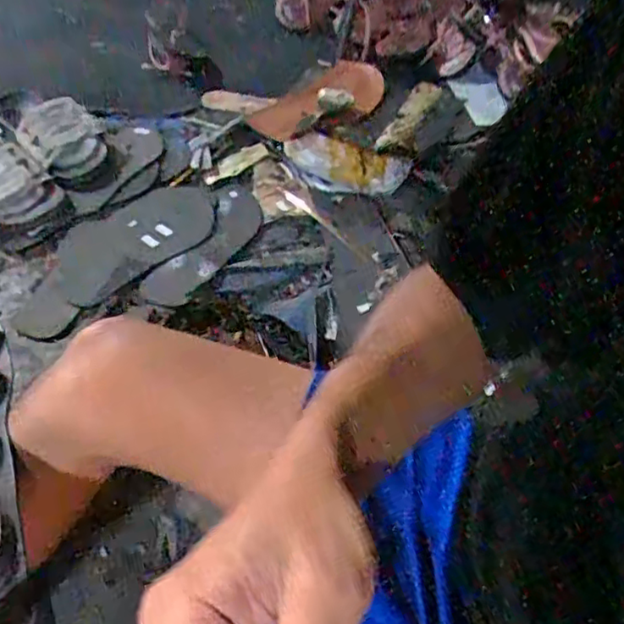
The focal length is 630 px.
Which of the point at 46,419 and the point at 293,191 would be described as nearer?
the point at 46,419

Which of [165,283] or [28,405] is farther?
[165,283]

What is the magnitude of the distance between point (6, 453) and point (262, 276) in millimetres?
423

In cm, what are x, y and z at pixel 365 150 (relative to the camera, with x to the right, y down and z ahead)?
(7.5, -22.9, 88.8)

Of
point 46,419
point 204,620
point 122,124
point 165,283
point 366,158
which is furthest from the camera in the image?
point 122,124

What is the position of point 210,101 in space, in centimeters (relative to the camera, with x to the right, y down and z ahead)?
(-17.2, -35.8, 106.4)

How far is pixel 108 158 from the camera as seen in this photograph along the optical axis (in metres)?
0.94

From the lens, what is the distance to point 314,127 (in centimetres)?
90.1

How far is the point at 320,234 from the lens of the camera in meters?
0.88

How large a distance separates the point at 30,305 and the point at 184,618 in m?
0.69

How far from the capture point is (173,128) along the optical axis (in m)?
1.01

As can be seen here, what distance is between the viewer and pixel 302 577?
0.648 feet

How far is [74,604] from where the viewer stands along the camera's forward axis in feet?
1.63

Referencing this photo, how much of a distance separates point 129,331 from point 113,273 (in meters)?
0.38

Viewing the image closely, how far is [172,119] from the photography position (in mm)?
1032

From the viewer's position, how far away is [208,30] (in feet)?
3.52

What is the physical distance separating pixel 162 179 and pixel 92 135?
0.388 ft

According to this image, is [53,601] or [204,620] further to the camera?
[53,601]

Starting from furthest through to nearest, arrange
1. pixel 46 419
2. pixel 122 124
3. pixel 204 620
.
pixel 122 124 > pixel 46 419 > pixel 204 620

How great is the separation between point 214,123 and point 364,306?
44.4 centimetres

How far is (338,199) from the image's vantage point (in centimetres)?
92.4

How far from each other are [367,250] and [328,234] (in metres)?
0.06

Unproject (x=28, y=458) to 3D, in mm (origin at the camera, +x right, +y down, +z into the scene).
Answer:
(-209, 108, 464)
